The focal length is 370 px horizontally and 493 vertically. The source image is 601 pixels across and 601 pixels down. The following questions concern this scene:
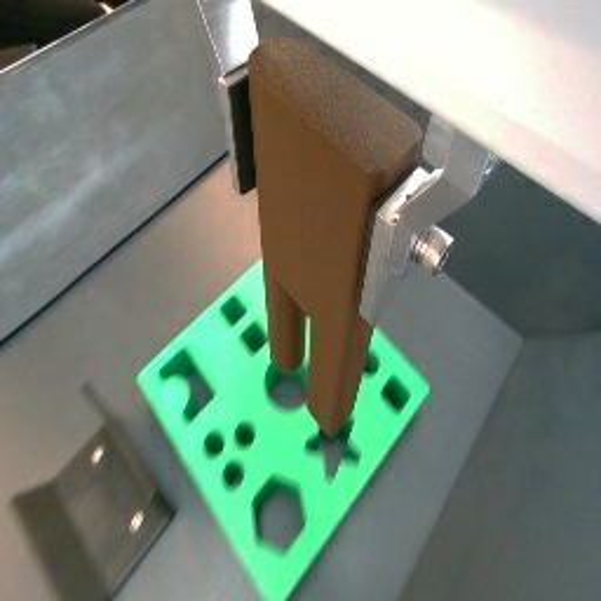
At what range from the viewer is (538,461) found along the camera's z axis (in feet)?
1.17

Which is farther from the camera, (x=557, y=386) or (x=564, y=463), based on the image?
(x=557, y=386)

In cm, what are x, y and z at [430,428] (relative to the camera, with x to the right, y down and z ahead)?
(16.3, 11.4, 43.3)

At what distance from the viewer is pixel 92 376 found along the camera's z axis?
45.6 cm

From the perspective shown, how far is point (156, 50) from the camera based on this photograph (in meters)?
0.57

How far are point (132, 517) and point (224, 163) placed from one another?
1.384ft

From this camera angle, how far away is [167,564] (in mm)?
371

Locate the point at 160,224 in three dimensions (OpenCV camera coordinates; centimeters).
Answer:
(-20.4, -8.8, 56.2)

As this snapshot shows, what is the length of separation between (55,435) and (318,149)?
0.45 meters

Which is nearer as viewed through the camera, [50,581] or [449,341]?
[50,581]

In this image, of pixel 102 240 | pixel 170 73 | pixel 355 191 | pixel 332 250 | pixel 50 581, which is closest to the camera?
pixel 355 191

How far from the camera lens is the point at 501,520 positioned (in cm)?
34.3

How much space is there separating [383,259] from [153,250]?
49.5cm

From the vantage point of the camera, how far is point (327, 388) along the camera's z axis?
0.586ft

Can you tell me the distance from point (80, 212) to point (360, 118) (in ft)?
1.71

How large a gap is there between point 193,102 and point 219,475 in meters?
0.45

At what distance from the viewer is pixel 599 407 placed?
35.6 cm

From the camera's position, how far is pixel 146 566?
14.57 inches

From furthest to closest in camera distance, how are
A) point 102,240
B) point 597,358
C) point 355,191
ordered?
point 102,240 > point 597,358 > point 355,191

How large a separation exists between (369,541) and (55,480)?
0.34m

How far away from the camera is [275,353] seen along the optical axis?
21.8cm

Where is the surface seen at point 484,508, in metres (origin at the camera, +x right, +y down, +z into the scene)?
(0.190, 0.155, 0.361)

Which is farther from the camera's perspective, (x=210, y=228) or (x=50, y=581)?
(x=210, y=228)
